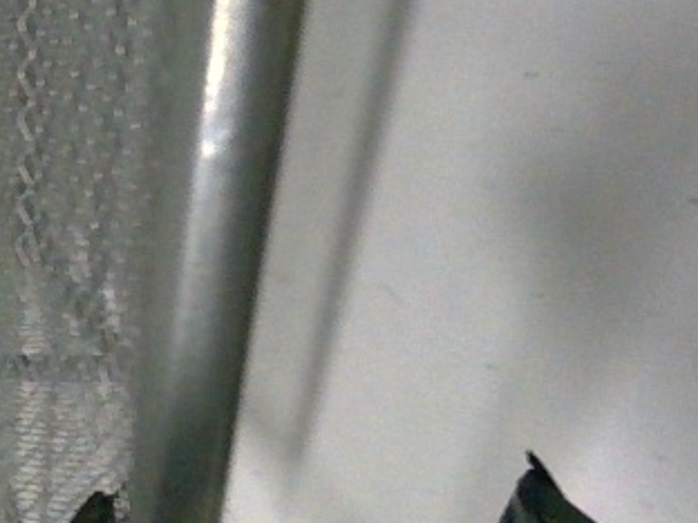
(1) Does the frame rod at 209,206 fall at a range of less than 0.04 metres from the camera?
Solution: no
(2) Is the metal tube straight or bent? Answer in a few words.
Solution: Straight
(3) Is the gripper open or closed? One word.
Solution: Open
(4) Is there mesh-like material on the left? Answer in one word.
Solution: Yes
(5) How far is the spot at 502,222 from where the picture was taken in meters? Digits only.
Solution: 0.175
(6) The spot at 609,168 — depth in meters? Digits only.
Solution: 0.153
